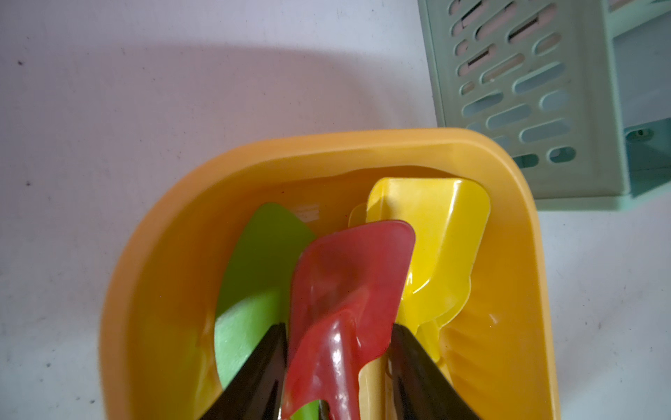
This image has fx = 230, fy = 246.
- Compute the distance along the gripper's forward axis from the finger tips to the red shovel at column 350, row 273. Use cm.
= 0.9
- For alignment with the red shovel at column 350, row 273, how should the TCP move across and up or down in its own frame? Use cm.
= right: 0.5, then up: 2.4
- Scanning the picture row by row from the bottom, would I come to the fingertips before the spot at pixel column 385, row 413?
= no
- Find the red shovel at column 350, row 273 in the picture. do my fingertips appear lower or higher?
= lower
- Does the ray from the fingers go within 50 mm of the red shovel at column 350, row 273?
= yes
